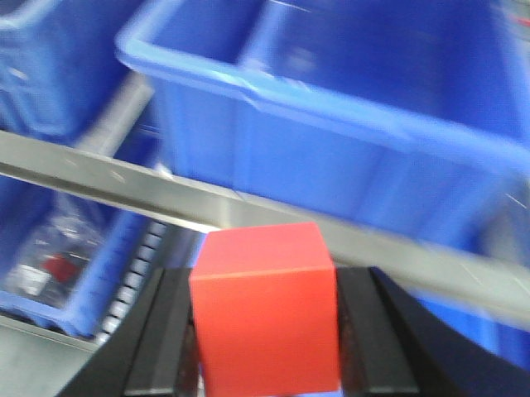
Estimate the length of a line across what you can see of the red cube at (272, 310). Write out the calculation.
Physical span ≈ 3.5 cm
Edges: (193, 317), (336, 305)
Apparent span = √((336 − 193)² + (317 − 305)²) = 144 px
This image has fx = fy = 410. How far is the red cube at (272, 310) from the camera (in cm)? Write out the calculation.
Distance = focal length × physical span ÷ apparent span = 410 × 3.5 ÷ 144 = 10.0 cm
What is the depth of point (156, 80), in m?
0.368
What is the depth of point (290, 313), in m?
0.100
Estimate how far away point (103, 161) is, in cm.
47.7
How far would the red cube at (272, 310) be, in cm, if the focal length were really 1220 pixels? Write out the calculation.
Distance = focal length × physical span ÷ apparent span = 1220 × 3.5 ÷ 144 = 29.7 cm
